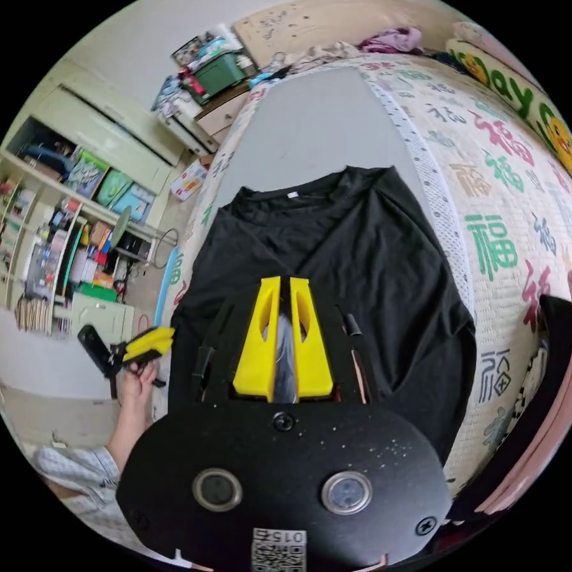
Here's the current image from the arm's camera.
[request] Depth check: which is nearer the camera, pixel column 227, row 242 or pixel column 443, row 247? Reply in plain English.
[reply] Looks like pixel column 443, row 247.
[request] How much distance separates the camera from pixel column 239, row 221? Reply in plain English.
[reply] Depth: 325 millimeters.
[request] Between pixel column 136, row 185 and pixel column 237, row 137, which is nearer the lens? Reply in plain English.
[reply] Pixel column 237, row 137, by the look of it.
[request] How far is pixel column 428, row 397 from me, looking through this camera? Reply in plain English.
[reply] Somewhere near 146 millimeters.
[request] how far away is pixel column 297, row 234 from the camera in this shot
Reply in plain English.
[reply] About 269 millimeters.
